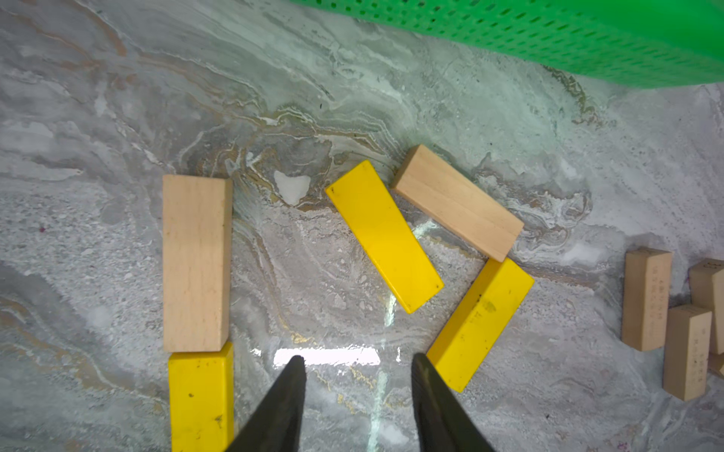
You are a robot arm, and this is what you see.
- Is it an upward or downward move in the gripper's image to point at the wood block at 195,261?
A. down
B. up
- B. up
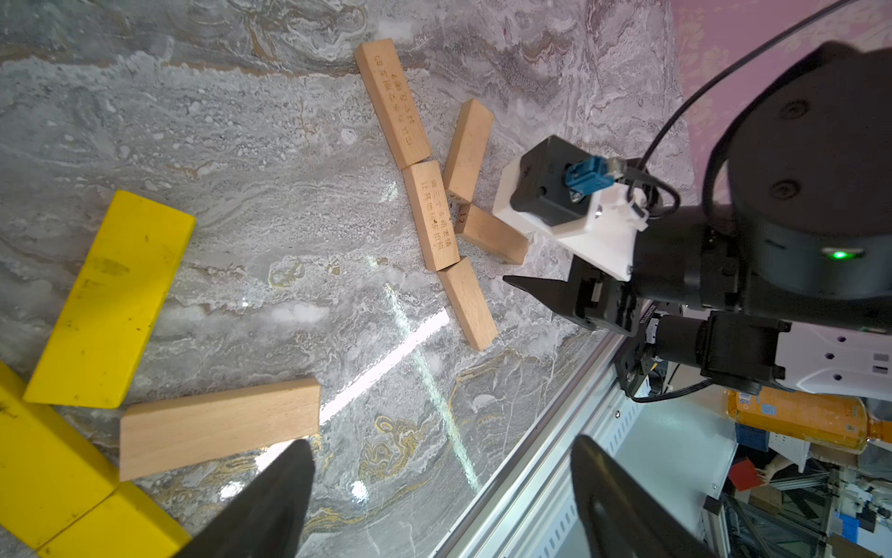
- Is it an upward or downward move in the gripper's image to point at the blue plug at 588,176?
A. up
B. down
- A. up
